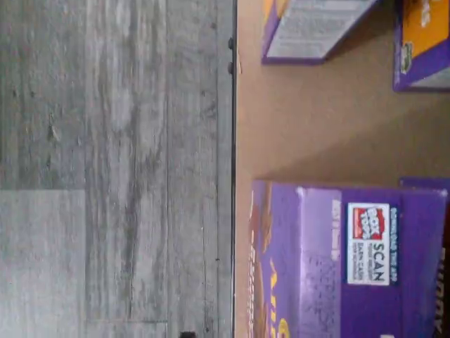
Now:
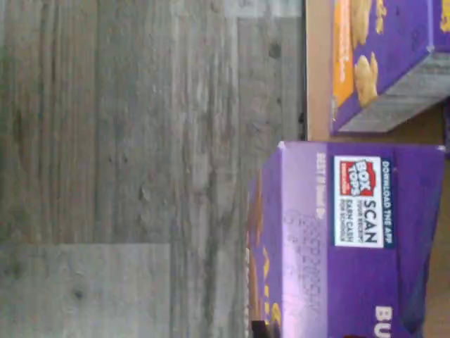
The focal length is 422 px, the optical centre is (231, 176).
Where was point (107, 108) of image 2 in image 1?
[10, 31]
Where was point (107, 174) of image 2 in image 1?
[11, 109]
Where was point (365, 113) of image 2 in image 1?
[285, 23]
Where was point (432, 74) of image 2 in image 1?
out of view
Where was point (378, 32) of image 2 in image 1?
out of view
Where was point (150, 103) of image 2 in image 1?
[61, 26]
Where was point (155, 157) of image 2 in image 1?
[67, 90]
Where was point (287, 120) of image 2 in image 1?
[222, 49]
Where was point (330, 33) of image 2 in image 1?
out of view
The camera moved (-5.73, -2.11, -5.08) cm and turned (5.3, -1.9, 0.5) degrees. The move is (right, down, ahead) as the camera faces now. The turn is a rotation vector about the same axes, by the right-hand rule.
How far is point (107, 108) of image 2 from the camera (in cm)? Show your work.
Same point in image 1: (10, 31)
Lens distortion: small
Without the rotation = (10, 31) rotated by (-5.3, 1.9, -0.5) degrees = (32, 77)
Parallax in x = 32 - 107 = -75 px
Pixels from centre = 32 - 231 = -199 px
Depth = (focal length * move right - pixels from centre * move ahead) / parallax = (422 * (-5.73) - (-199) * (-5.08)) / (-75) = (-2418.06 - 1010.92) / (-75) = -3428.98 / (-75) = 45.7 cm
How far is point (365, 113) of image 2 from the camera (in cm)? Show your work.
Same point in image 1: (285, 23)
Lens distortion: small
Without the rotation = (285, 23) rotated by (-5.3, 1.9, -0.5) degrees = (296, 65)
Parallax in x = 296 - 365 = -69 px
Pixels from centre = 296 - 231 = 65 px
Depth = (focal length * move right - pixels from centre * move ahead) / parallax = (422 * (-5.73) - 65 * (-5.08)) / (-69) = (-2418.06 - (-330.2)) / (-69) = -2087.86 / (-69) = 30.3 cm
